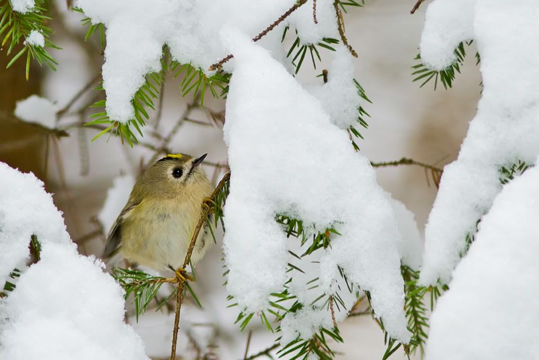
Side to side, the width of the small bird is about 2 inches.
